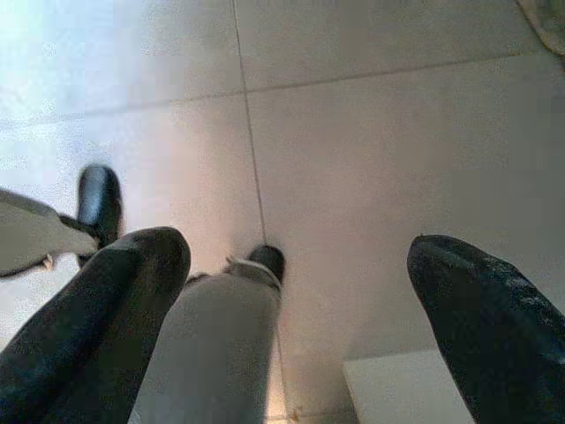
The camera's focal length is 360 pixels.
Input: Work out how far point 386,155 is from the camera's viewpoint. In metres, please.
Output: Maybe 0.586m.
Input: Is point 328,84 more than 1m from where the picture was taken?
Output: no
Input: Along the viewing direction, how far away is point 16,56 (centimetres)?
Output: 60.0cm, roughly.
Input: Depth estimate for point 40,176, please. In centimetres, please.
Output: Approximately 61.1cm.
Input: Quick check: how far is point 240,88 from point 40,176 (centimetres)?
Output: Around 37.6cm.
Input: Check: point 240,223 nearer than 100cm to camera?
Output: yes
